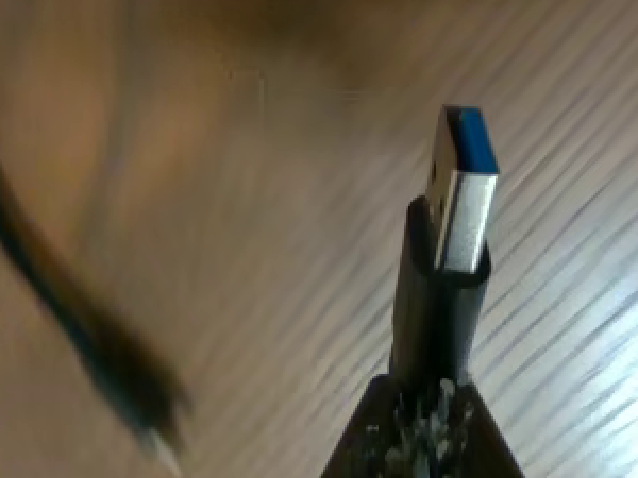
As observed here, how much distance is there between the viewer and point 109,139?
145 mm

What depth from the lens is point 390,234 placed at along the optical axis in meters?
0.139

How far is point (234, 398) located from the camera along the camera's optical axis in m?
0.163

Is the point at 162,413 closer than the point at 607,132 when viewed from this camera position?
No

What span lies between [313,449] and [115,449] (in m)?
0.049

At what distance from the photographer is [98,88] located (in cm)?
14.1

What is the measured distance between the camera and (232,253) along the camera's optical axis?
149 mm

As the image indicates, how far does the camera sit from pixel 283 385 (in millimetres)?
159

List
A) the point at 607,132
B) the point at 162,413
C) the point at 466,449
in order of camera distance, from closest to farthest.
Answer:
1. the point at 466,449
2. the point at 607,132
3. the point at 162,413

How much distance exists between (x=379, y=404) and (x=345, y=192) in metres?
0.058

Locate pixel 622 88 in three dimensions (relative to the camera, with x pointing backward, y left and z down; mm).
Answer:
(-118, -55, -27)

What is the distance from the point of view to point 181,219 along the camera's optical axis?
0.149 meters

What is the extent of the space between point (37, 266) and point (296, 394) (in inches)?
2.51

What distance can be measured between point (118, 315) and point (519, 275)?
0.089 meters

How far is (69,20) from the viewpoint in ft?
0.449

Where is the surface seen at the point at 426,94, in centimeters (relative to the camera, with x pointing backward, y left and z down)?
(-12.7, -2.0, -2.7)

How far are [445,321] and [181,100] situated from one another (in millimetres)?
76

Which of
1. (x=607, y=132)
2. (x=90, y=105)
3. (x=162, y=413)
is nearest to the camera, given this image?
(x=607, y=132)

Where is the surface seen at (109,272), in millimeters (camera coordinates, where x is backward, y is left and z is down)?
(-157, 45, 7)

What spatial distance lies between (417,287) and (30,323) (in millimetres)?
112

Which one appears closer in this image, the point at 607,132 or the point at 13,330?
the point at 607,132

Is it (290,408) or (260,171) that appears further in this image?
(290,408)

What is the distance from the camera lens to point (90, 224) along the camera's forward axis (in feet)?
0.504
